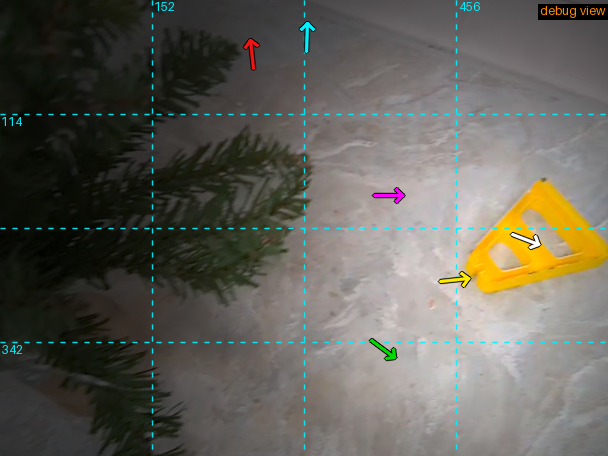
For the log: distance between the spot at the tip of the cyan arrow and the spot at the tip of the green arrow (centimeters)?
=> 41.4
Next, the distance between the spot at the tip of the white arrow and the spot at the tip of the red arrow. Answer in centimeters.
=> 39.1
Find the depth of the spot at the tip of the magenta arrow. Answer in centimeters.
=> 47.0
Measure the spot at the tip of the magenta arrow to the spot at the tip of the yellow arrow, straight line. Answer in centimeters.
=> 10.2
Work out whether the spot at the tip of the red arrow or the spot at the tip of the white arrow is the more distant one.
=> spot at the tip of the red arrow
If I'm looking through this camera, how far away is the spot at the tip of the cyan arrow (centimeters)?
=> 62.4
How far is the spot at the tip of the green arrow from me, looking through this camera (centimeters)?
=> 37.4
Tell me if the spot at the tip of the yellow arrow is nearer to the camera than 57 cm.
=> Yep.
